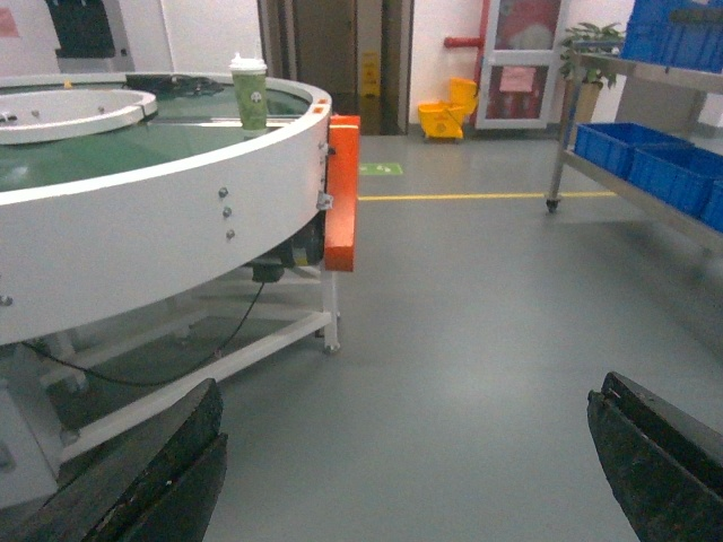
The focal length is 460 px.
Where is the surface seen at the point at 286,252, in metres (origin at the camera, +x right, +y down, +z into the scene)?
(-0.242, -0.084, 1.296)

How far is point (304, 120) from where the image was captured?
45.60 inches

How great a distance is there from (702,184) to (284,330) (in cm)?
164.6

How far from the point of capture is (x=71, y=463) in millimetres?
1249

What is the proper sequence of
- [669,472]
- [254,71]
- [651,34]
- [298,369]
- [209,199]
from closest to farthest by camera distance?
[669,472] → [209,199] → [254,71] → [298,369] → [651,34]

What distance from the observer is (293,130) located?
1.073 metres

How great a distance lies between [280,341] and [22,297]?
0.813 metres

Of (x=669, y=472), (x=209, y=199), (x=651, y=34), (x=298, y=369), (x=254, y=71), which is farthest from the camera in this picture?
(x=651, y=34)

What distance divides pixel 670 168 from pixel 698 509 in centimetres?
220.7

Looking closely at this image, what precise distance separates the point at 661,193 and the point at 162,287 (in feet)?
6.522

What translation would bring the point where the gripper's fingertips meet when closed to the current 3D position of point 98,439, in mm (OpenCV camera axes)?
(-697, 377, 1048)

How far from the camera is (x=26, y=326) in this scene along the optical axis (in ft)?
2.444

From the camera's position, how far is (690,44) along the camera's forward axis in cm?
187.8

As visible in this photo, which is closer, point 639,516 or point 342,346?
point 639,516

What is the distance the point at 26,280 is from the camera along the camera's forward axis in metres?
0.718

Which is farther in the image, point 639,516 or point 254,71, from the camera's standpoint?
point 254,71

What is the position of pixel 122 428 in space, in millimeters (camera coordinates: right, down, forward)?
(-646, 381, 1181)

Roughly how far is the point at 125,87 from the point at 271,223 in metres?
1.247

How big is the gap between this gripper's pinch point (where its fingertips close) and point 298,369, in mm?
1544

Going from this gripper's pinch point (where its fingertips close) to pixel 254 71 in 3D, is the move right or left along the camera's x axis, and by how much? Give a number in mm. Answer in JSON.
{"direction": "left", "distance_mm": 288}

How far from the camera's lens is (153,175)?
30.84 inches

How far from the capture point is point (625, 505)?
10.6cm

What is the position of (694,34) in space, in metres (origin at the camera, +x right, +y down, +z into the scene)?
(1.311, -1.011, 1.854)

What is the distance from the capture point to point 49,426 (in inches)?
40.20

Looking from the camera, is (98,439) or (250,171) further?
(98,439)

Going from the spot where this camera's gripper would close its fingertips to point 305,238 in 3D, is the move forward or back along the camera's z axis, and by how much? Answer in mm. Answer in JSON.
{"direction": "forward", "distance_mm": 1178}

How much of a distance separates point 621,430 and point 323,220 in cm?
123.0
